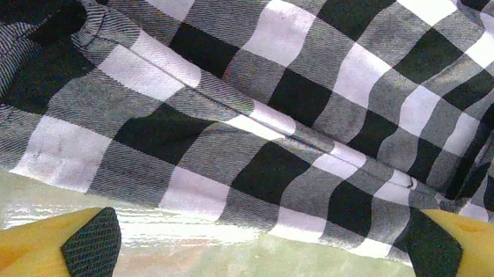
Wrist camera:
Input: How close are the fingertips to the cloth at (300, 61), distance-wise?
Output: 14.9 centimetres
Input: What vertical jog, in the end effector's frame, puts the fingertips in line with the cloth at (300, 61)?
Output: 2.1 centimetres down
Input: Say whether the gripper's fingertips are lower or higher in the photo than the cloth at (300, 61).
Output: lower
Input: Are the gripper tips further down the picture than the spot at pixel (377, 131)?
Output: yes
